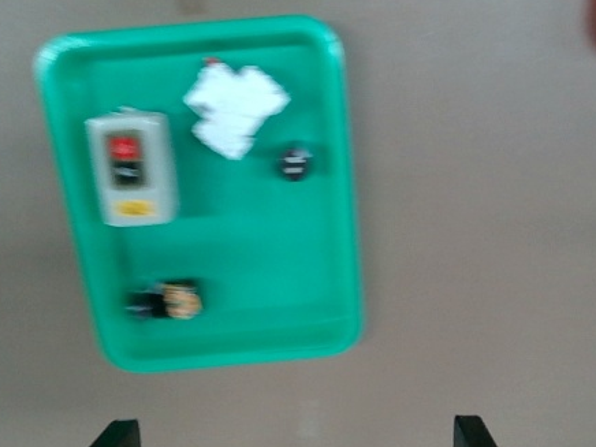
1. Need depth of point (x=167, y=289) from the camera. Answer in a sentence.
The z-distance from the camera to point (x=167, y=289) is 0.536 m.
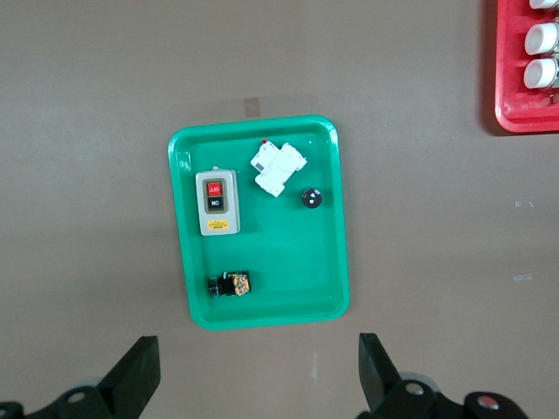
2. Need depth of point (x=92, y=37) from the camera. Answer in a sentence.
The z-distance from the camera to point (x=92, y=37) is 0.525 m.
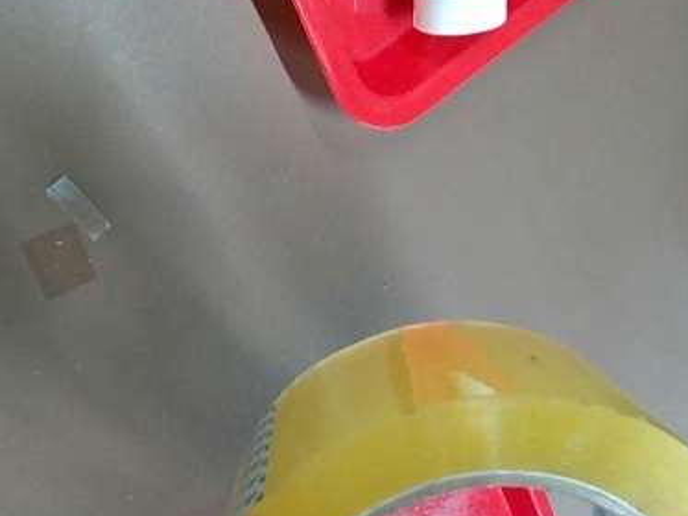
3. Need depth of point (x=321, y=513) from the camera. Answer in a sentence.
The z-distance from the camera to point (x=321, y=513) is 0.121 m.
